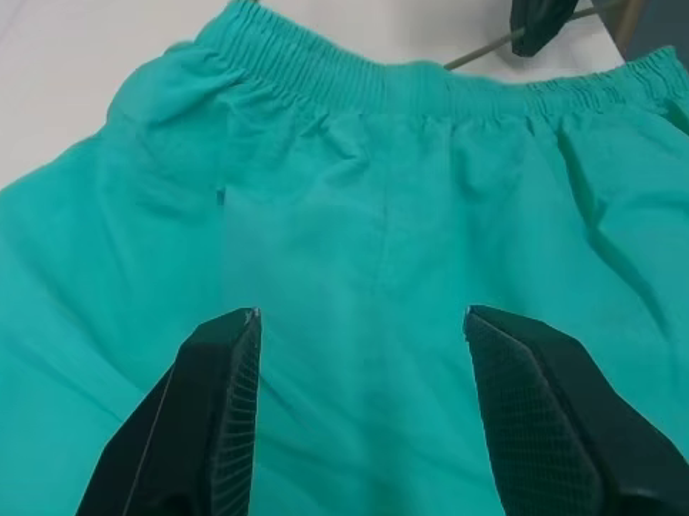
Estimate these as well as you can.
Given point column 189, row 406 and point column 624, row 284, return the one farther from the camera.
[1] point column 624, row 284
[2] point column 189, row 406
Answer: 1
Is point column 22, row 297 or point column 368, row 70 the nearer one?
[1] point column 368, row 70
[2] point column 22, row 297
Answer: 2
Estimate, in the real 3D scene, the distance from point column 22, row 297 to point column 619, row 207.
[1] 21.6 cm
[2] 13.9 cm
Answer: 1
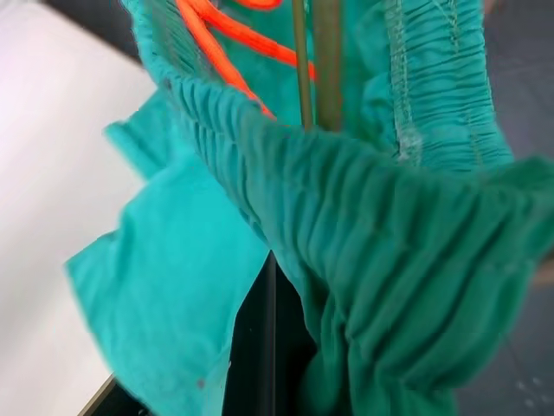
Given point column 325, row 349 and point column 91, row 297, return the one farther from the camera.
[1] point column 91, row 297
[2] point column 325, row 349
Answer: 1
Is point column 13, row 290 or point column 290, row 304 the nearer one?
[1] point column 290, row 304
[2] point column 13, row 290
Answer: 1
Estimate, in the real 3D scene, the distance from point column 290, row 304 to point column 60, row 141.
[1] 17.0 cm
[2] 37.0 cm
Answer: 2
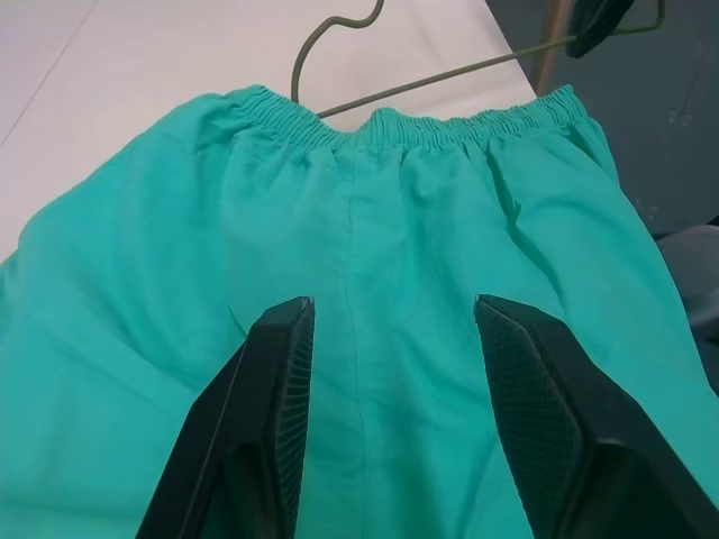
Given point column 236, row 113 and point column 454, row 216, return the one farther from the camera.
[1] point column 236, row 113
[2] point column 454, row 216
Answer: 1
Is point column 369, row 74 or point column 491, row 155 the nearer one?
[1] point column 369, row 74
[2] point column 491, row 155
Answer: 2
Estimate, in the real 3D scene, the distance from point column 491, row 155 to point column 236, row 113.
[1] 1.6 cm
[2] 7.0 cm
[3] 14.6 cm
[4] 3.4 cm
Answer: 3
